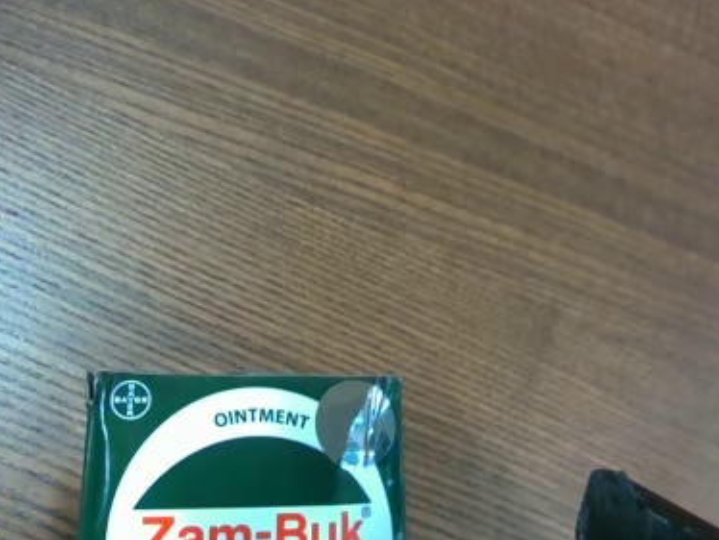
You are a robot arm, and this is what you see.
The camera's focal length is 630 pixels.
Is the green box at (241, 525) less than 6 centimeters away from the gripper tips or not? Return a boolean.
true
